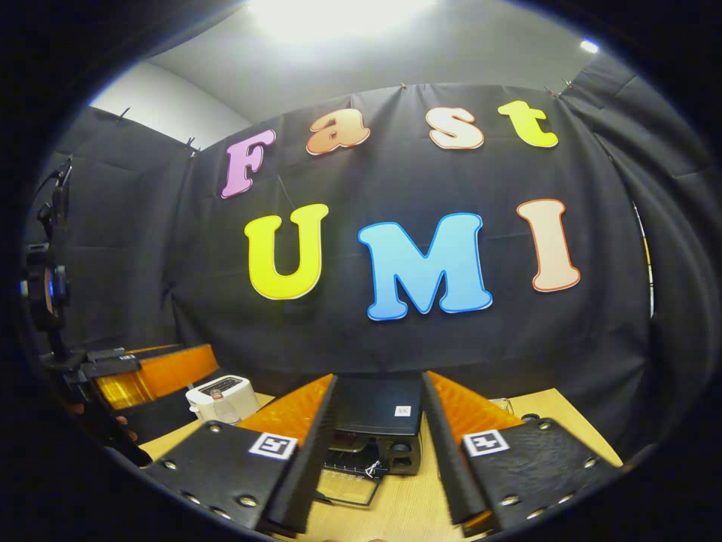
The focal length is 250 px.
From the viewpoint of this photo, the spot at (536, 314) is 528 millimeters away.
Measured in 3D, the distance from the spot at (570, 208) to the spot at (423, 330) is 623 millimeters.
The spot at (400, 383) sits 519 millimeters from the camera.
